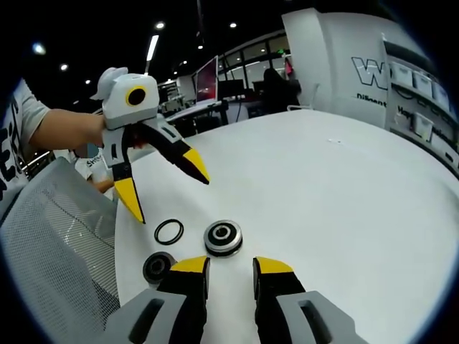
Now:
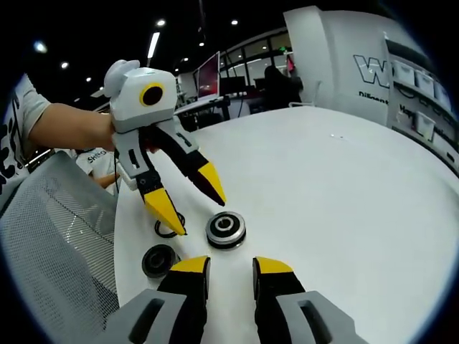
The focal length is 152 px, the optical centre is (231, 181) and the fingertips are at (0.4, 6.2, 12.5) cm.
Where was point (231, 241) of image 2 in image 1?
[229, 249]
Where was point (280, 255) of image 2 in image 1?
[280, 255]
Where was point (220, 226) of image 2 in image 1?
[218, 235]
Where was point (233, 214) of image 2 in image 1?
[229, 223]
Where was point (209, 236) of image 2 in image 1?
[207, 245]
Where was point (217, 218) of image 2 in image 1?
[214, 227]
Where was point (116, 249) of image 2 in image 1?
[117, 252]
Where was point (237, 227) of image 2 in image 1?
[234, 235]
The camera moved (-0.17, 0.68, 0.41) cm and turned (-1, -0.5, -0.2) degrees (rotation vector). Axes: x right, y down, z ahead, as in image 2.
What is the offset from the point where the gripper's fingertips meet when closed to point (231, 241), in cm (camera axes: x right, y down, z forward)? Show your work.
In image 1: (229, 249)
Lens distortion: small
With the camera's turn undone = (229, 249) rotated by (1, 0.5, 0.2) degrees = (230, 246)
Parallax in y = 246 - 241 = 5 px, too small to triangulate
Estimated depth: about 13.8 cm
Right of the camera: about 0.1 cm
Down from the camera: about 5.7 cm
From the fingertips = (right, down, depth) - fingertips = (0.1, 5.7, 13.8) - (0.4, 6.2, 12.5) = (-0.3, -0.5, 1.3) cm
Would closing now pinch that exact spot? maybe
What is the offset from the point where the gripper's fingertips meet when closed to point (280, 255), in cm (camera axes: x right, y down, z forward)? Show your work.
In image 1: (280, 255)
Lens distortion: too large to triangulate
Estimated depth: about 13.2 cm
Right of the camera: about 4.9 cm
Down from the camera: about 7.3 cm
From the fingertips = (right, down, depth) - fingertips = (4.9, 7.3, 13.2) - (0.4, 6.2, 12.5) = (4.5, 1.1, 0.7) cm
Would closing now pinch that exact spot? maybe
